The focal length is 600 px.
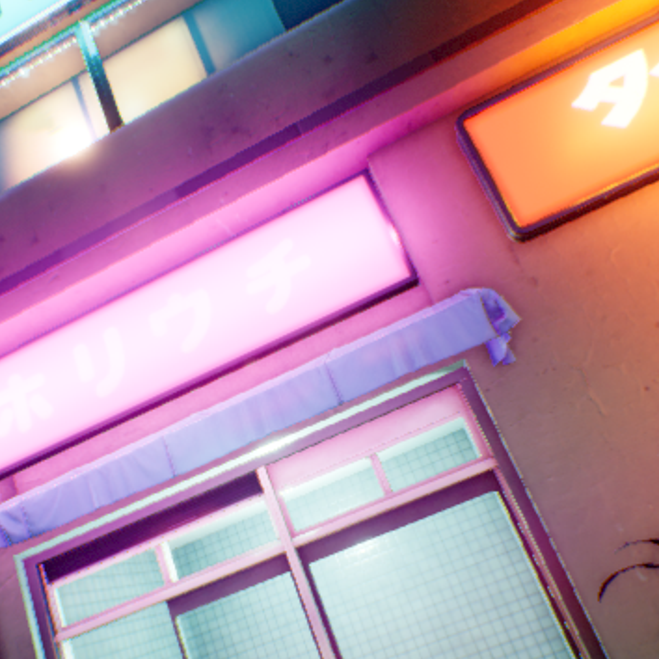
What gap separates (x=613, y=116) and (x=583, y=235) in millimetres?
944

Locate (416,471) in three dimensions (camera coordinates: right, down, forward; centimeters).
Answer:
(113, 190, 767)

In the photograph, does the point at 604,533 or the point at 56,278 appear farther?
the point at 56,278

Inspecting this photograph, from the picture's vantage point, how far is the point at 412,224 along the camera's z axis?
5.43 meters

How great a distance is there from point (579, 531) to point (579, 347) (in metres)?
1.41

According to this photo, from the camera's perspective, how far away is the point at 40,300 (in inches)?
224

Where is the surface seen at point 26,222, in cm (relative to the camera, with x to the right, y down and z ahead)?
(-302, -102, 604)

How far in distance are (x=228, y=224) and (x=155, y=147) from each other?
1.04m

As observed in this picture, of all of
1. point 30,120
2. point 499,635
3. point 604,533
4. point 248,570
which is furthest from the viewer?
point 30,120

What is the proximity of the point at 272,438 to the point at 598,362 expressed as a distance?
104 inches

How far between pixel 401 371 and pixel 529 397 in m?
1.26

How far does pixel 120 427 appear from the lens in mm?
5660

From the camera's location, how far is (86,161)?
6119mm

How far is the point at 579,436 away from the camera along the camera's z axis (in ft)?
14.8

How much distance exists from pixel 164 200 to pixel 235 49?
223 centimetres

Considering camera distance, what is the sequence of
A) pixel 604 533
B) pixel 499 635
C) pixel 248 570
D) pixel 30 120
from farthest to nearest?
1. pixel 30 120
2. pixel 499 635
3. pixel 248 570
4. pixel 604 533

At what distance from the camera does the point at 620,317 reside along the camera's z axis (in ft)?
15.7

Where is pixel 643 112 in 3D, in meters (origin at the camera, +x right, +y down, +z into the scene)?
(2.43, -1.63, 5.12)

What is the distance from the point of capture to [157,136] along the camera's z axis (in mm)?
6013

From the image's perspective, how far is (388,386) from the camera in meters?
4.97

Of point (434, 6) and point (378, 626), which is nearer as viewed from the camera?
point (434, 6)

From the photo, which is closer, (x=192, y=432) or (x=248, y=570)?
(x=192, y=432)

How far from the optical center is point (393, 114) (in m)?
5.50
